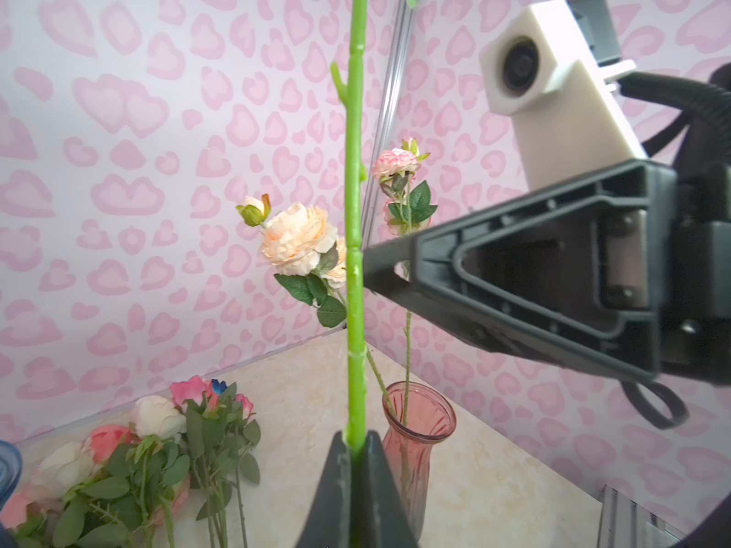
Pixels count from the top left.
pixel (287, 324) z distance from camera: 86.0cm
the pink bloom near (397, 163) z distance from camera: 46.0cm
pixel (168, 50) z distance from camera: 48.5cm
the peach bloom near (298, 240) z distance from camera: 26.9cm
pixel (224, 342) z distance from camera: 72.4cm
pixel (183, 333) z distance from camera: 64.2cm
